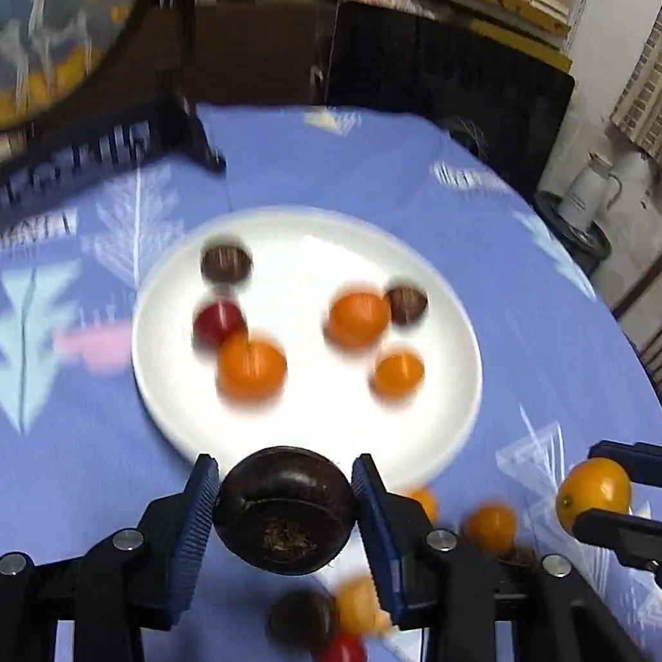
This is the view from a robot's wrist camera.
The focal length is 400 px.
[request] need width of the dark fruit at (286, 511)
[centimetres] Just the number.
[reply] 3.8
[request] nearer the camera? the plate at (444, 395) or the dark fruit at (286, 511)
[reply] dark fruit
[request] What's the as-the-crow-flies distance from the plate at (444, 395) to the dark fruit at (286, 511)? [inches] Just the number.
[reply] 8.5
